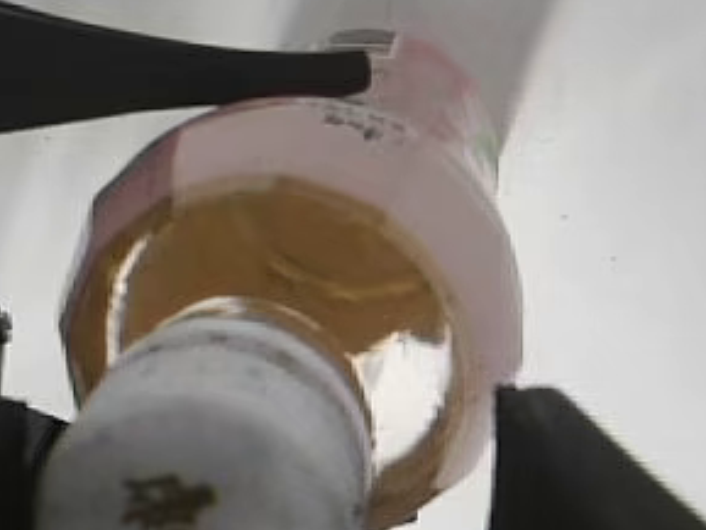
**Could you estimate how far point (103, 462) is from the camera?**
10 centimeters or so.

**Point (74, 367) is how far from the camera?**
Somewhere near 15 centimeters.

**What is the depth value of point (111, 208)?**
That's 15 centimeters.

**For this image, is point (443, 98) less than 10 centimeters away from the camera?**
no

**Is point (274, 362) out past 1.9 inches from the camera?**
yes

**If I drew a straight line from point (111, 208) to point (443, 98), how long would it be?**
Estimated: 10 centimeters.

